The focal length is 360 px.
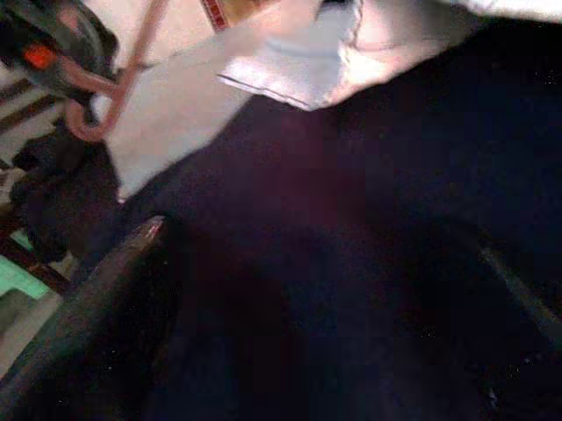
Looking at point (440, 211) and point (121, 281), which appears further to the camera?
point (440, 211)

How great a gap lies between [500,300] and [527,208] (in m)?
0.04

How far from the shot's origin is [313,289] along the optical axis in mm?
92

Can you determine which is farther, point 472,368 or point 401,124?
point 401,124

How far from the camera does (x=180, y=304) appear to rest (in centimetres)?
10.1

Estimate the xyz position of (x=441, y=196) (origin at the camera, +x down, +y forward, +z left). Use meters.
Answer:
(-0.003, 0.099, -0.045)

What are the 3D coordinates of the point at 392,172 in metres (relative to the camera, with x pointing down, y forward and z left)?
(-0.010, 0.108, -0.034)

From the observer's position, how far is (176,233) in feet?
0.30

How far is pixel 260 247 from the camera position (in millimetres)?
100

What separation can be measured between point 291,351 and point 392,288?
3.1cm

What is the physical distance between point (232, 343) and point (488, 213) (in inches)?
2.97

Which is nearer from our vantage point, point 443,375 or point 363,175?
point 443,375

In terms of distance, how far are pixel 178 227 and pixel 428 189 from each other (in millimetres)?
70

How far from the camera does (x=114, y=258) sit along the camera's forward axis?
7.1cm

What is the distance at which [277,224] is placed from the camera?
10.3cm

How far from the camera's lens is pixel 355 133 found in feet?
0.41

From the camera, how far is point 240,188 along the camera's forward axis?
4.51 inches
